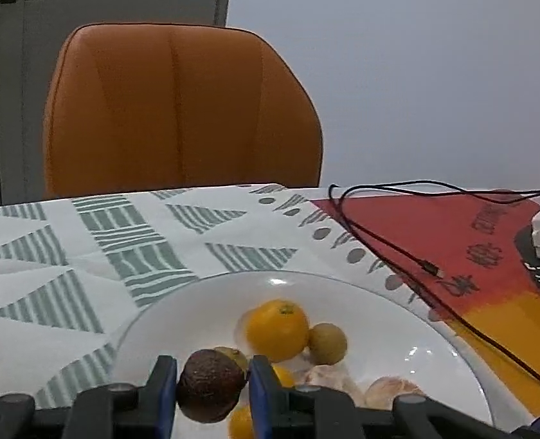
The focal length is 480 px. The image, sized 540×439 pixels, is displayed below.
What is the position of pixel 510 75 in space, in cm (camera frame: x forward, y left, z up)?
(77.8, -44.8, 26.9)

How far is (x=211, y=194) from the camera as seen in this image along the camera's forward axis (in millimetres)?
504

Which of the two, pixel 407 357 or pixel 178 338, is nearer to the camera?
pixel 178 338

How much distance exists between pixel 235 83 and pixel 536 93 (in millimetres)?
534

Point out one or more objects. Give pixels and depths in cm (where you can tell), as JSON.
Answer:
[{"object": "dark brown fruit", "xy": [211, 385], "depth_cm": 12.6}, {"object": "white plate", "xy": [446, 339]}]

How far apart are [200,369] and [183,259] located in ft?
0.832

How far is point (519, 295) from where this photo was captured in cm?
43.9

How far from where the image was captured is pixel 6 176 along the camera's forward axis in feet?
4.822

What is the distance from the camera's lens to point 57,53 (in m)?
1.395

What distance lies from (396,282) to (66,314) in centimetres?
24.7

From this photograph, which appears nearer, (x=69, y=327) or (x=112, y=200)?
(x=69, y=327)

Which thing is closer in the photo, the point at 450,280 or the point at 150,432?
the point at 150,432

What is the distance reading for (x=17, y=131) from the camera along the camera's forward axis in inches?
56.29

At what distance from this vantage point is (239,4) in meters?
1.565

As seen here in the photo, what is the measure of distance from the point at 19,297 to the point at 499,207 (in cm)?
64.0

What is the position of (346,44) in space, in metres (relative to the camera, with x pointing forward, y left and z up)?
(1.156, -0.203, 0.447)

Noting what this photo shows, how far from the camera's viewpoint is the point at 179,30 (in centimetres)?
75.1

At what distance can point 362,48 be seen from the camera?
1.110m
